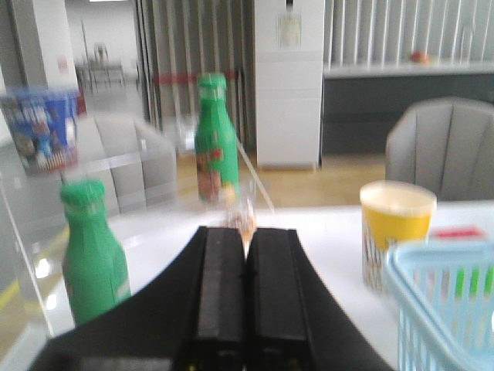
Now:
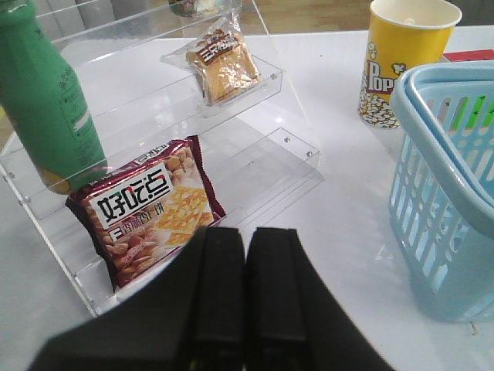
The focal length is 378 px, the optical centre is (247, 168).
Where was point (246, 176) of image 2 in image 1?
hidden
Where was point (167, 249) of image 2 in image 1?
out of view
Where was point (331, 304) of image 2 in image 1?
on the gripper
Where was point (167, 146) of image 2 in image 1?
hidden
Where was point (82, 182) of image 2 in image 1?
hidden
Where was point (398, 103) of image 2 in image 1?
[386, 276]
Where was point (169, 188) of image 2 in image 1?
hidden
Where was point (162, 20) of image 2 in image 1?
[193, 206]
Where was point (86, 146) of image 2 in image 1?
hidden
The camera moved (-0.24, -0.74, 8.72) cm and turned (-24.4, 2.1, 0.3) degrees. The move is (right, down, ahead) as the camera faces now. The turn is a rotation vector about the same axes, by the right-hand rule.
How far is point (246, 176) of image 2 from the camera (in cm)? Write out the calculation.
In image 1: hidden, so can't triangulate
Depth by eye ≈ 54.9 cm
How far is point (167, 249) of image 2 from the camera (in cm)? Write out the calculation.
In image 1: out of view, so can't triangulate
Depth by eye ≈ 42.0 cm
